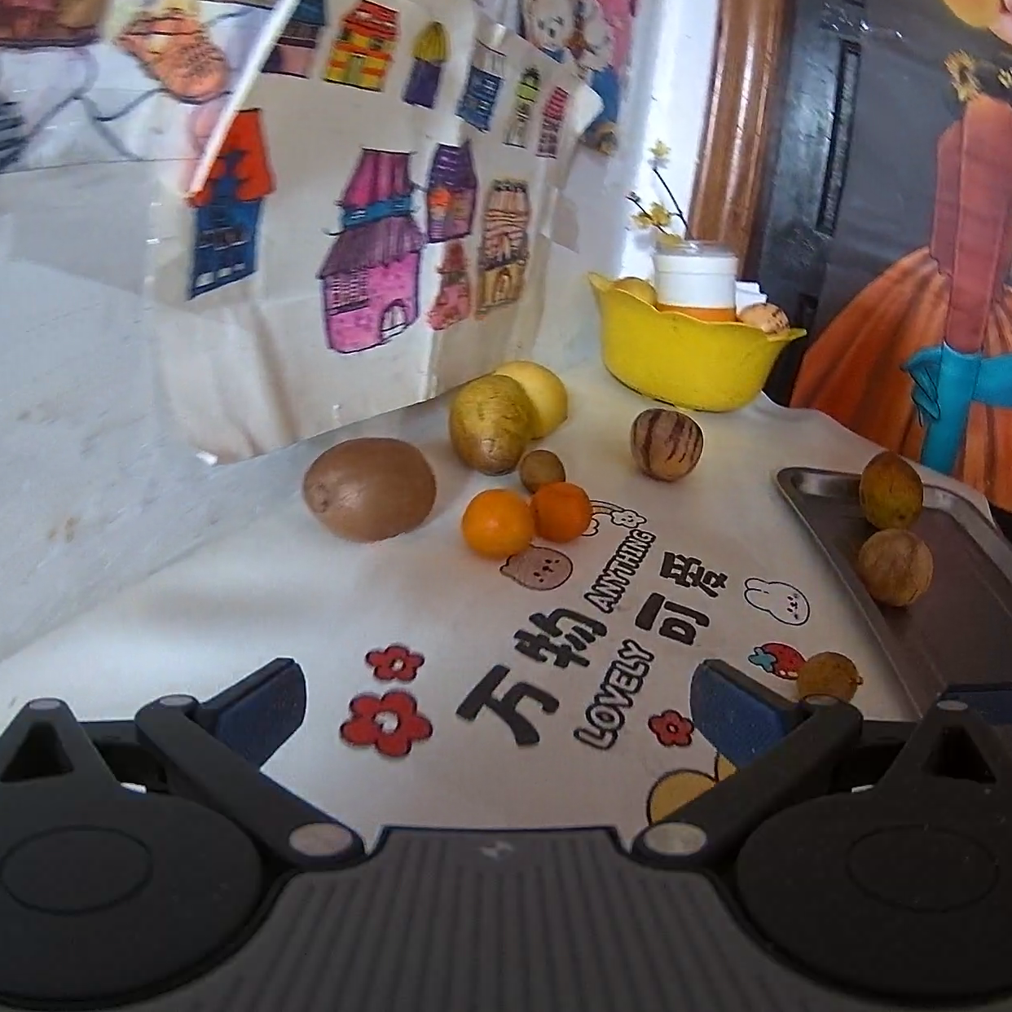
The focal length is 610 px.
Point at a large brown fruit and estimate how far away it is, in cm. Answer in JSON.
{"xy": [367, 487], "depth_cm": 26.5}
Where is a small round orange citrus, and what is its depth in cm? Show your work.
Position in the image: (499, 517)
Opposite edges: (461, 523), (533, 523)
Apparent size = 533 − 461 = 72 px
Physical size ≈ 3.4 cm
Depth = focal length × physical size / apparent size = 610 × 3.4 / 72 = 28.8 cm
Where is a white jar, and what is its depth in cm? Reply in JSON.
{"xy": [693, 270], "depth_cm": 49.4}
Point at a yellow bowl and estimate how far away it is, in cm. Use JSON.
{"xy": [706, 366], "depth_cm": 49.9}
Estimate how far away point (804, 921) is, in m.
0.04
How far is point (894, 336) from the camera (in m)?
0.72
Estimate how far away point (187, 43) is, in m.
0.15
